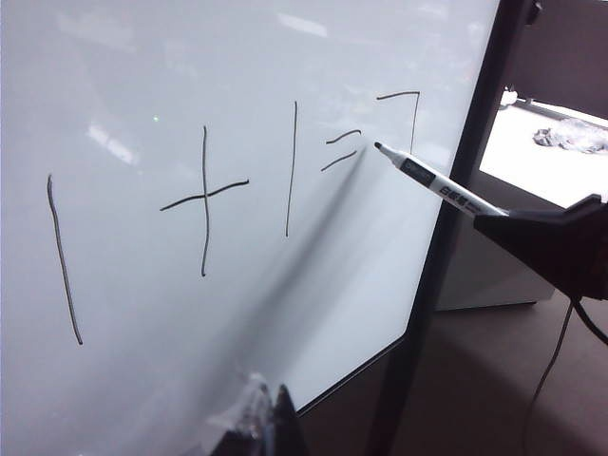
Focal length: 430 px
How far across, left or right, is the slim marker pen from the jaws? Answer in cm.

right 11.7 cm

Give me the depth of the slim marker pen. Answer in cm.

33.4 cm

